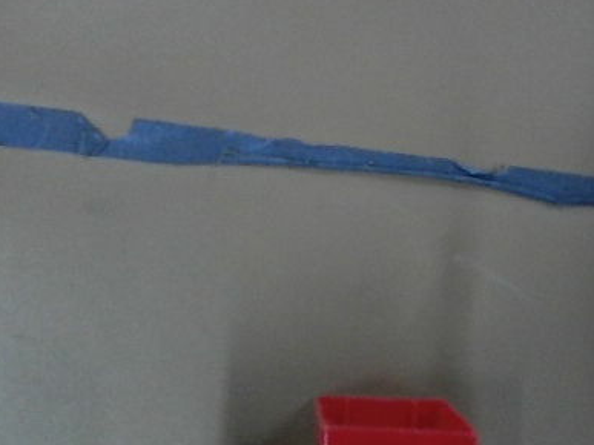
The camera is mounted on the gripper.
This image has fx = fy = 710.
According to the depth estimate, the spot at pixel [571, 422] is 17.1 cm from the camera.
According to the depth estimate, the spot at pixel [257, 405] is 16.9 cm from the camera.
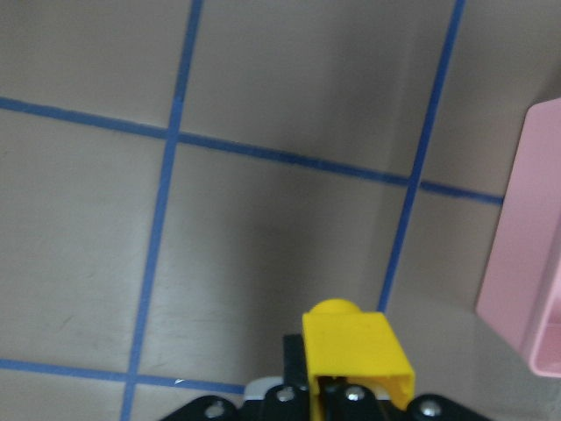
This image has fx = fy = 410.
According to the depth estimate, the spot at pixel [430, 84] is 39.9 cm from the camera.
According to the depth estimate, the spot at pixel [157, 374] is 41.6 cm from the camera.
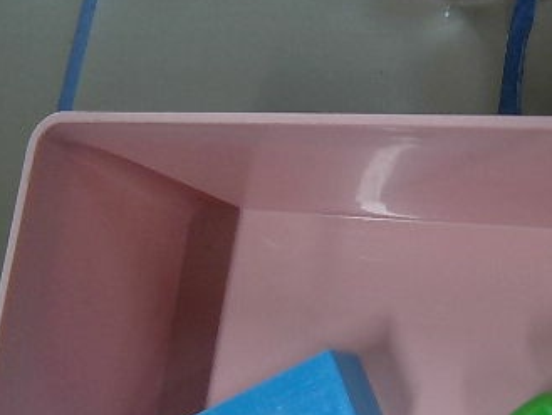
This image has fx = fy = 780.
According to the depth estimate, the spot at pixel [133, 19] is 44.7 cm from the camera.
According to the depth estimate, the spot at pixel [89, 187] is 33.2 cm from the camera.
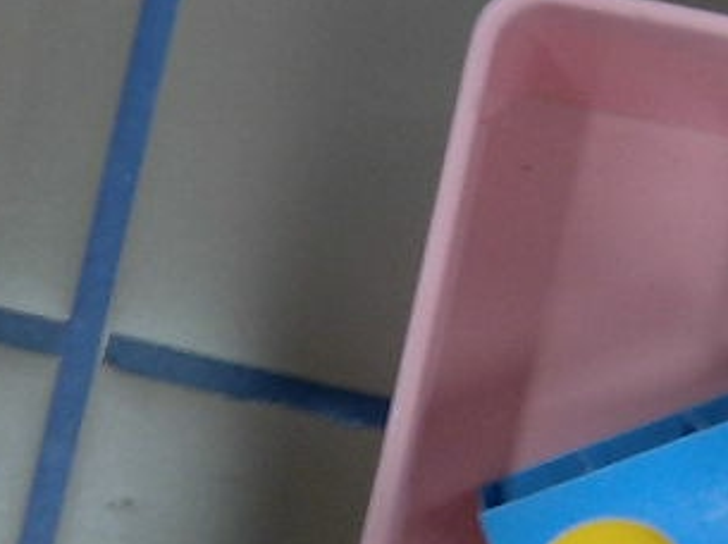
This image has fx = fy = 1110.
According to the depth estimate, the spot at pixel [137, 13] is 32.4 cm from the camera.
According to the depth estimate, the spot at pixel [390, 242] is 32.2 cm from the camera.
